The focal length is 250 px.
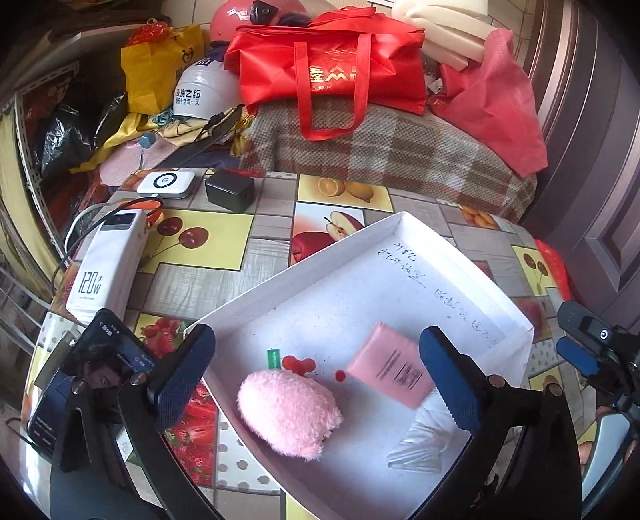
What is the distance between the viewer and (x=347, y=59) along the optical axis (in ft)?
1.072

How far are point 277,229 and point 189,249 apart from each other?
116mm

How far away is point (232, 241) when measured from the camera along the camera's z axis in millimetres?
289

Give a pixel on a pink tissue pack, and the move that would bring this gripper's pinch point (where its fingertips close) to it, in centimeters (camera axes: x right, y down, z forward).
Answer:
[390, 370], offset (5.7, 4.9, 4.1)

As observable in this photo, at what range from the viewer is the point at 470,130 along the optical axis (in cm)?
41.6

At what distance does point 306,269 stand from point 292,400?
127 mm

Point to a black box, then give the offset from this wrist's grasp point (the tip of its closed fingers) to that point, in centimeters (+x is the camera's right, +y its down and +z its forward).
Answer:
(230, 190), offset (-11.3, -12.8, 17.0)

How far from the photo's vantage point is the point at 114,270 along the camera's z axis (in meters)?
0.189

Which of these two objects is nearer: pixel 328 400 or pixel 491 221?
pixel 328 400

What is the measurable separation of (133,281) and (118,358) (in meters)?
0.120

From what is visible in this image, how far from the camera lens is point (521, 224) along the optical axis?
53.3 centimetres

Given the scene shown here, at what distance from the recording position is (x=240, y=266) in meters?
0.267

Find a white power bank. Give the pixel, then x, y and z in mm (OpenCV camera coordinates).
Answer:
(106, 264), at (-221, 3, 189)

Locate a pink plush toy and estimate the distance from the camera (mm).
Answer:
(288,416), 139 mm

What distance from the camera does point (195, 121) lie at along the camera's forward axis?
1.563 feet

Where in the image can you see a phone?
(88, 380)

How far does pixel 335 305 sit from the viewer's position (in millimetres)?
248

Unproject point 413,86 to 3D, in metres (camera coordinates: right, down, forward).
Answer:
(0.194, -0.349, 0.370)

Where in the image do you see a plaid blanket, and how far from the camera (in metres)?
(380, 148), 0.466 metres

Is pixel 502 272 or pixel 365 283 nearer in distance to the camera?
pixel 365 283

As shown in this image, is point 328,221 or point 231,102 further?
point 231,102

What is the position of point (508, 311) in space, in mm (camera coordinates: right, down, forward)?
(241, 63, 236)

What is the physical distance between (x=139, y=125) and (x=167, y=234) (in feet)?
1.515
